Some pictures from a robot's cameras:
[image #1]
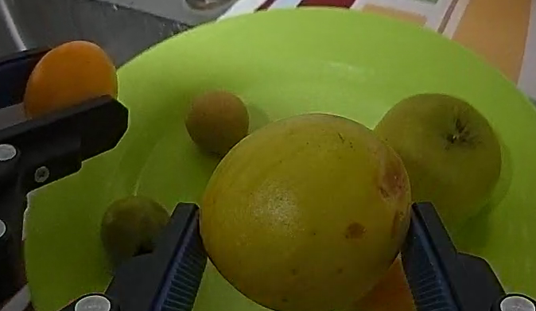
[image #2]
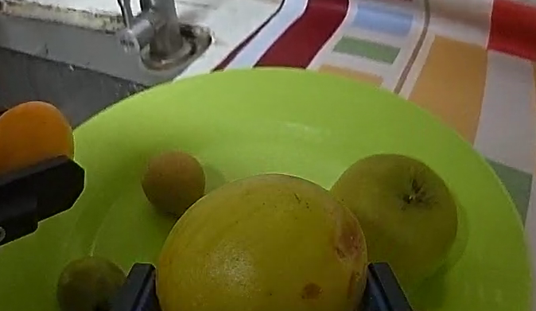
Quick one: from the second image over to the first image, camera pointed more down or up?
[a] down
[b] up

a

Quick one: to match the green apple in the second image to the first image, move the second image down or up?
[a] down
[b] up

b

